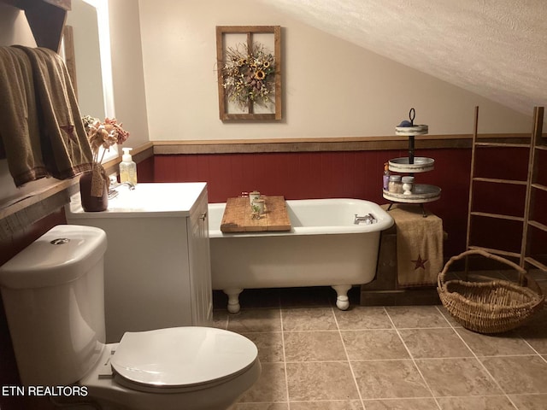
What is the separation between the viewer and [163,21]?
3506 mm

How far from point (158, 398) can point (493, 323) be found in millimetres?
1958

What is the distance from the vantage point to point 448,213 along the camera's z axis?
380 centimetres

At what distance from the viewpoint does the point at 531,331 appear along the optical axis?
2861mm

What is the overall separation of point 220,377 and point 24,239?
0.79m

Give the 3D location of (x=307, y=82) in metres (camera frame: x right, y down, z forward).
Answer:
(0.24, -0.88, 3.61)

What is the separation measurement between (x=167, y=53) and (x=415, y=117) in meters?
1.84

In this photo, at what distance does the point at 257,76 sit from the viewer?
11.5ft

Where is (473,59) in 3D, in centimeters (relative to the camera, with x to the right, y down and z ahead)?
(99, -72, 249)

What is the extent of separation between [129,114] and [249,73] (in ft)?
2.93

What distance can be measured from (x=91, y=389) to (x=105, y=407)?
84 mm

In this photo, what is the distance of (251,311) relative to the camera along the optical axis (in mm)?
3197

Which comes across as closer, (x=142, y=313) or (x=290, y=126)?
(x=142, y=313)

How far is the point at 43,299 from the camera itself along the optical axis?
4.81ft

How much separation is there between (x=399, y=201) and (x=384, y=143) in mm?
607

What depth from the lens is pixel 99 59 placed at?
2.72m

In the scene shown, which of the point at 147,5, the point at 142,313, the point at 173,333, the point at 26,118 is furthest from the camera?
the point at 147,5

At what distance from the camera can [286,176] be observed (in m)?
3.75

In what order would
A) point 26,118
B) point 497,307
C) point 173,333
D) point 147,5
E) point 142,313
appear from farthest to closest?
point 147,5
point 497,307
point 142,313
point 173,333
point 26,118

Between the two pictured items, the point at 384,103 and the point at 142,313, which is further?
the point at 384,103

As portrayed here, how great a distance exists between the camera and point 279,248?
3057 millimetres

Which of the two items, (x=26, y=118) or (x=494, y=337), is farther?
(x=494, y=337)

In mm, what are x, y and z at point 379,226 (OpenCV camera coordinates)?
(631, 130, 3012)
